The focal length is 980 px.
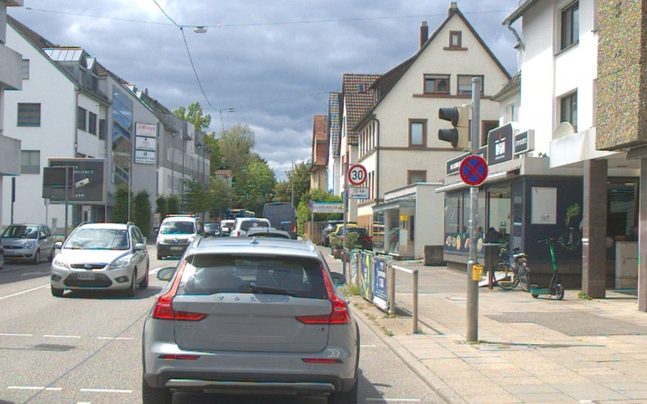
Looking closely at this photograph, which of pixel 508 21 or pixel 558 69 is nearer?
pixel 558 69

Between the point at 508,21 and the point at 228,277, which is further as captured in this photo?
the point at 508,21

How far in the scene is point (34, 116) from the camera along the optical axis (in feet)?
240

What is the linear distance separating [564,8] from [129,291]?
18059 millimetres

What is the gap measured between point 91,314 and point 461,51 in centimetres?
4398

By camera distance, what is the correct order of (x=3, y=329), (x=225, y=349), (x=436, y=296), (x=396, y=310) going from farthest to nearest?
(x=436, y=296) > (x=396, y=310) > (x=3, y=329) > (x=225, y=349)

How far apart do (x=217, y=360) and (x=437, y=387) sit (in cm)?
338

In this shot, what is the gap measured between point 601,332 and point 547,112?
19.2m

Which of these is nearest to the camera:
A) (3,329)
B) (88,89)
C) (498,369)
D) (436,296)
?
(498,369)

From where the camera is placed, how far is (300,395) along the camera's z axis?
302 inches

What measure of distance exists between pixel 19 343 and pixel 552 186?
15.7 meters

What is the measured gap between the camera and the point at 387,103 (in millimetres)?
57092

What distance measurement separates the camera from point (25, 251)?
35.4 m

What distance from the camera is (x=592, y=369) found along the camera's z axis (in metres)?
10.8

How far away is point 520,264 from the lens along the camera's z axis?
23905 millimetres

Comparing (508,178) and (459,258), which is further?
(459,258)

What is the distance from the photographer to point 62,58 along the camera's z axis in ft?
233

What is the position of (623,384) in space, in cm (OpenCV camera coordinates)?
(298, 174, 981)

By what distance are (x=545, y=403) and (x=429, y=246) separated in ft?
98.2

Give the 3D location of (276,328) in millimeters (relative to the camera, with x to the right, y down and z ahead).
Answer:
(-364, 930, 7533)

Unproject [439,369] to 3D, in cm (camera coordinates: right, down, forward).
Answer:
(131, 180, 1101)

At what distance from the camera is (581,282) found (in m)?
24.7

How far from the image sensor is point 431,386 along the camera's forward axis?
10.2 m
